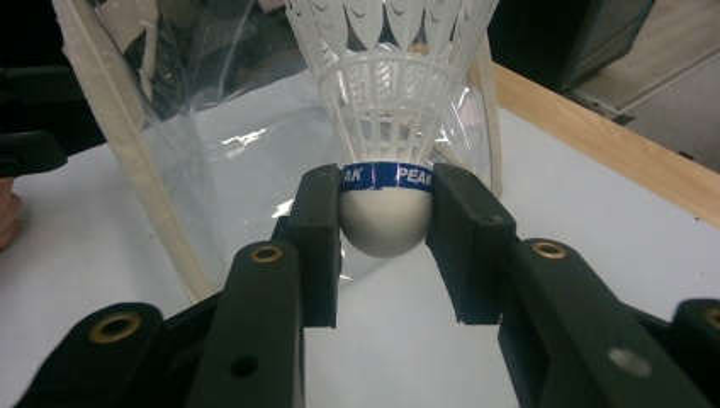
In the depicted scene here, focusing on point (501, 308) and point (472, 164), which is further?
point (472, 164)

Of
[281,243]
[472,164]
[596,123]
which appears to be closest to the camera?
[281,243]

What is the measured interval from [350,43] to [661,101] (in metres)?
1.999

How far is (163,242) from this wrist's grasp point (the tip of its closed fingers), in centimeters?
10.7

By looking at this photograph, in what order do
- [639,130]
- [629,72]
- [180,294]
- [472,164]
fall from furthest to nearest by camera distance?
[629,72], [639,130], [472,164], [180,294]

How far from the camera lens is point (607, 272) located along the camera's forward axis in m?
0.267

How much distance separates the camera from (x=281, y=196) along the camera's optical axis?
326 mm

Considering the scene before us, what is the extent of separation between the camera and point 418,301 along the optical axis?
258mm

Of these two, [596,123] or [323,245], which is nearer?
[323,245]

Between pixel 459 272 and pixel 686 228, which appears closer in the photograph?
pixel 459 272

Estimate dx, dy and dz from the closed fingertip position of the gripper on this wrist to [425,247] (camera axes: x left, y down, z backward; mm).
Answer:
(-42, 27, -174)

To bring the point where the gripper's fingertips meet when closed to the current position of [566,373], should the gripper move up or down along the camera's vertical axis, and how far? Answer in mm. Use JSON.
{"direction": "down", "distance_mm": 18}

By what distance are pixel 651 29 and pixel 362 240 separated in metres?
2.621

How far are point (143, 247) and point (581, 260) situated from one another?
12.25 inches

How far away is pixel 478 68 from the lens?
0.868ft

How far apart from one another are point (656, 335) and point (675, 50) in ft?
8.074

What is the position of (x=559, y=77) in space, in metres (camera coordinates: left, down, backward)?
(-0.787, -0.497, -1.443)

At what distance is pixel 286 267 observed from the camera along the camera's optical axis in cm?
6.9

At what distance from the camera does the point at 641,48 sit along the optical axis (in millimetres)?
1858

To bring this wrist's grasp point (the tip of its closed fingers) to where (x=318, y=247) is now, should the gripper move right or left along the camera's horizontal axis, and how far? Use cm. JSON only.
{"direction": "left", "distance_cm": 1.7}

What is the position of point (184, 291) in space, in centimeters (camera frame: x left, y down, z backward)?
(12.7, 6.4, -26.8)

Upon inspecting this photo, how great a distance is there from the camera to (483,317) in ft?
0.276

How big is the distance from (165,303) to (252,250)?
23.0cm

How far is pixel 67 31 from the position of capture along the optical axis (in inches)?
4.50

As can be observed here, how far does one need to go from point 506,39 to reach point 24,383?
4.939ft

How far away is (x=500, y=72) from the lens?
1.607ft

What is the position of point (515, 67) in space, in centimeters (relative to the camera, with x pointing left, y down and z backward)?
(-60.0, -52.5, -141.3)
